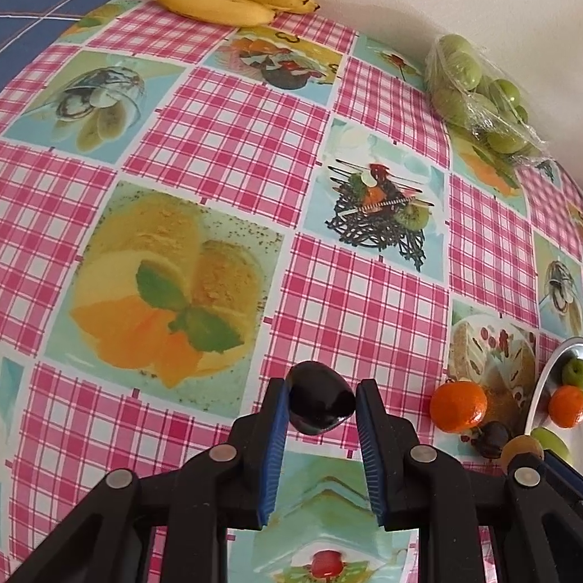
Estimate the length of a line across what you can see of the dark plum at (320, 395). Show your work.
True span: about 2.7 cm
Edges: (317, 361), (324, 432)
Span in the image = sqrt((324 - 317)^2 + (432 - 361)^2) = 71 px
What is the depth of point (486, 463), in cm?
22.0
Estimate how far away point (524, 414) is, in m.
0.250
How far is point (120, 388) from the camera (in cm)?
15.3
